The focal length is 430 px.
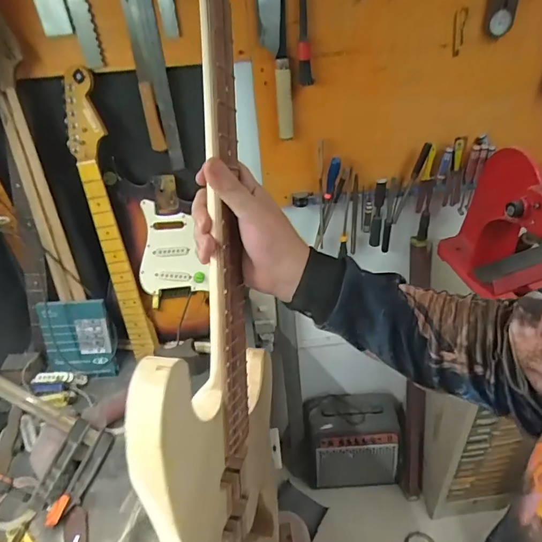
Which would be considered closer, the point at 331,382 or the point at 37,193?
the point at 37,193

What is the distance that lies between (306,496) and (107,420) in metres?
0.901

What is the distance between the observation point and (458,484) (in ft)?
4.222

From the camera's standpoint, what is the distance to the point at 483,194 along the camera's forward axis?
1079 millimetres

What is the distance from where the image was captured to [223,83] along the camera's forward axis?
0.404 meters

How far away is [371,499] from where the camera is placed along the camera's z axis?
4.839ft

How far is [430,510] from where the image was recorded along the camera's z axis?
55.42 inches

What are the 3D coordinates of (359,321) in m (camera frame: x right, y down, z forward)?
(0.089, 0.051, 0.430)

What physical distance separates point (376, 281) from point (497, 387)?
153 mm

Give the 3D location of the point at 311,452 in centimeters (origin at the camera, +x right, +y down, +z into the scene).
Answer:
(14.3, 63.2, 148.8)

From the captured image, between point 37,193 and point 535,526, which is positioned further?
point 37,193

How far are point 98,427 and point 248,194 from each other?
68.1 centimetres

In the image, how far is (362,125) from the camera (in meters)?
1.137

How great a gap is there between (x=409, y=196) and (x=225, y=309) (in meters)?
0.781

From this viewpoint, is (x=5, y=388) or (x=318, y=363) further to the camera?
(x=318, y=363)

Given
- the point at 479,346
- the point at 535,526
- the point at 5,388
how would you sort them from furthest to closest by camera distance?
the point at 5,388, the point at 479,346, the point at 535,526

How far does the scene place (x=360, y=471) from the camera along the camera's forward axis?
4.846ft

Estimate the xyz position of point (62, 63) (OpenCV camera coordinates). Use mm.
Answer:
(-392, -390, 802)

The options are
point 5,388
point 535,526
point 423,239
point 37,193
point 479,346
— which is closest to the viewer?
point 535,526

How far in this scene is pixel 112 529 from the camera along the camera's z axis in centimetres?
71.6

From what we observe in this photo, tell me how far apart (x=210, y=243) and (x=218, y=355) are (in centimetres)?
11.3

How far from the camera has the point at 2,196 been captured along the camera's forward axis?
35.43 inches

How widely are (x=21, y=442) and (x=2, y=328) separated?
0.255 m
